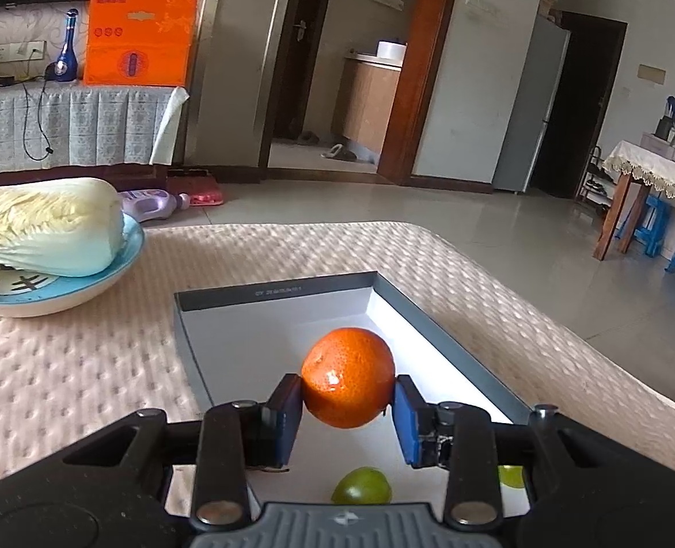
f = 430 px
What's the depth of the shallow grey-walled tray at pixel (x=460, y=355) in this frame? Roughly is fine.
Answer: About 1 ft
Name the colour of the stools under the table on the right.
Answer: The stools are blue.
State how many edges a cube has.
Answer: Twelve edges
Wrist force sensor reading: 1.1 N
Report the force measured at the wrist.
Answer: The wrist force is 1.1 N.
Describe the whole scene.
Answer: A black two-fingered gripper holds an orange citrus fruit above a shallow box with green fruit in it, on a surface with a quilted beige cover. A pale cabbage sits in a dish to the left. Behind are a tiled floor, an open doorway, a tall grey fridge and a cloth-covered table.
does the green fruit at pixel (x=362, y=486) exceed 0.8 ft in distance from the camera
(yes/no)
Answer: No
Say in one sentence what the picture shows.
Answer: The picture shows a gripper holding a round fruit over a shallow open box in a home.
